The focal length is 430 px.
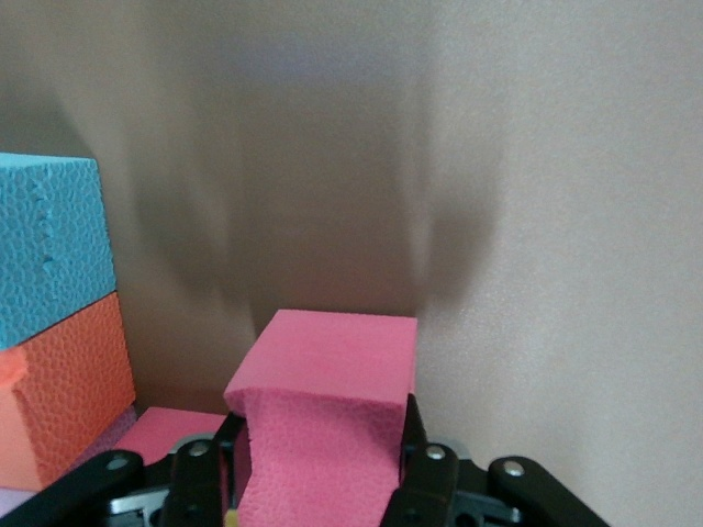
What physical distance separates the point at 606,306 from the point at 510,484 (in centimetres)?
9.7

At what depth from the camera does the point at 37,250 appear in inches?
5.91

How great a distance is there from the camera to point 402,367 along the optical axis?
14.0 centimetres

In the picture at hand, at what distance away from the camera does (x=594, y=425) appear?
0.18 meters

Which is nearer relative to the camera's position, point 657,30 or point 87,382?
point 657,30

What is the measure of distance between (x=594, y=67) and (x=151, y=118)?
6.41 inches

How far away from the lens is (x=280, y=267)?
179 millimetres

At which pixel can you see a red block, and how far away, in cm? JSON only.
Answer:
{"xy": [331, 417], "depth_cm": 12.7}

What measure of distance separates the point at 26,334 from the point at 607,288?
214mm

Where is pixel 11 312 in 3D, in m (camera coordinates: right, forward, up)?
(-0.115, 0.142, -0.015)

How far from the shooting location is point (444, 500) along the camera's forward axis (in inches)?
3.51

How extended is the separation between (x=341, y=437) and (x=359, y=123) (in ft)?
0.36

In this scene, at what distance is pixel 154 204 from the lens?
0.584 feet

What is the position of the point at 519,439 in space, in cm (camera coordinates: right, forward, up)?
(7.4, 19.0, -7.7)

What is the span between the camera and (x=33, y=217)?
14.7cm

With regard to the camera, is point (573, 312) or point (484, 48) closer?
point (484, 48)

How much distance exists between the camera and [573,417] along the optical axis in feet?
0.60

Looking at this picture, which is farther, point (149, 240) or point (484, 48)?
point (149, 240)
